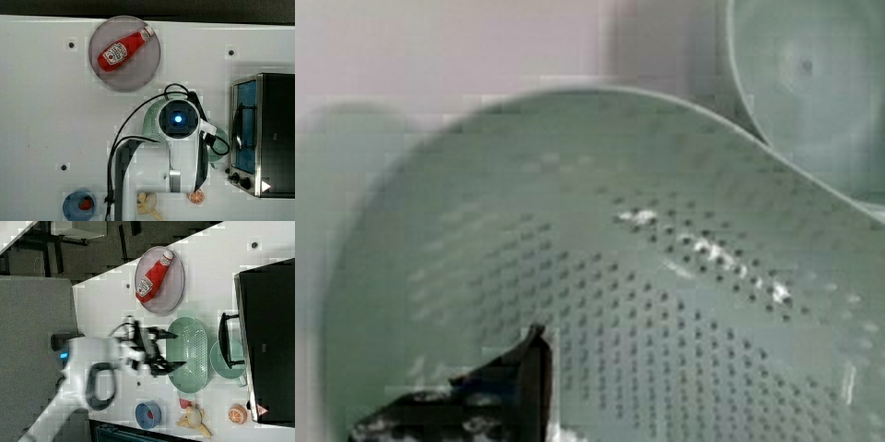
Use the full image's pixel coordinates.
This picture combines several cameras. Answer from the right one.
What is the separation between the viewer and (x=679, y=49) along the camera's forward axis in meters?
0.302

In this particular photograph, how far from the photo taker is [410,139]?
0.304 meters

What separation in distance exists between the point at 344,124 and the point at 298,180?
30mm

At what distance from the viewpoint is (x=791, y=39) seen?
33.1 centimetres

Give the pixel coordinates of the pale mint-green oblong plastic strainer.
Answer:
[732,341]

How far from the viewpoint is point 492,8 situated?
0.999 feet

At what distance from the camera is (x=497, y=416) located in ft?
0.378

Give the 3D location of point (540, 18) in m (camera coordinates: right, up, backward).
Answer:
(-0.020, 0.082, -0.304)

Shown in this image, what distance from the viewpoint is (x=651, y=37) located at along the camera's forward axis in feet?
0.995

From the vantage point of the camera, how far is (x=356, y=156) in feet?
1.003

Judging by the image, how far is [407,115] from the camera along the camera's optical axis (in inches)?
12.00

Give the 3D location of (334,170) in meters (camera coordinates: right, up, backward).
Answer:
(-0.104, 0.020, -0.306)

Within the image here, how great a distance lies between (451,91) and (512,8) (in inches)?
1.64
